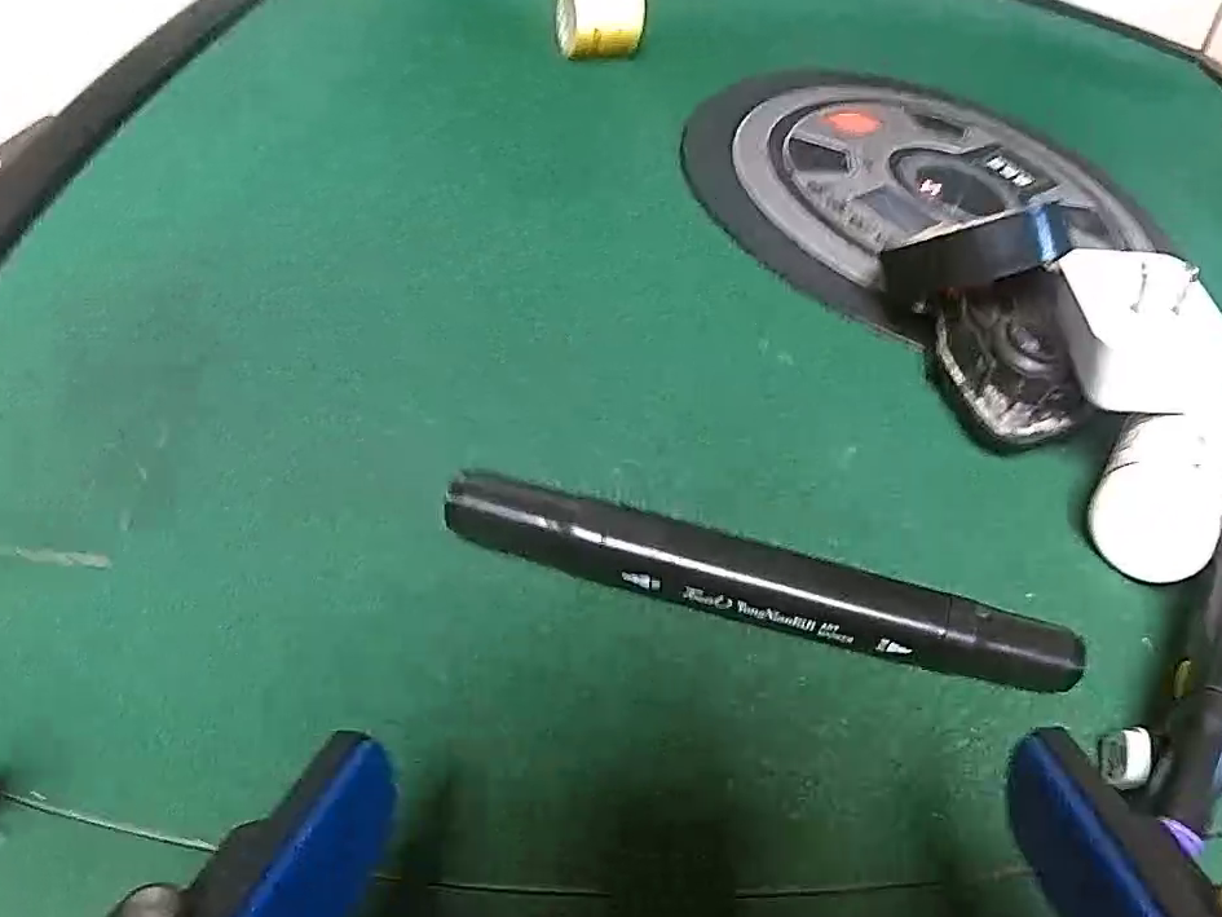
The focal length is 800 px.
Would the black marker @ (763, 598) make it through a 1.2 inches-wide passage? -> yes
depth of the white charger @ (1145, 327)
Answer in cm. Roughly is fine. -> 17 centimetres
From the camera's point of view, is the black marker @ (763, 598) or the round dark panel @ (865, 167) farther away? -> the round dark panel
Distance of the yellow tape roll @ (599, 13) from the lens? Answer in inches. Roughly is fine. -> 12 inches
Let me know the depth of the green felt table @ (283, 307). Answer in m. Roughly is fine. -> 0.21 metres
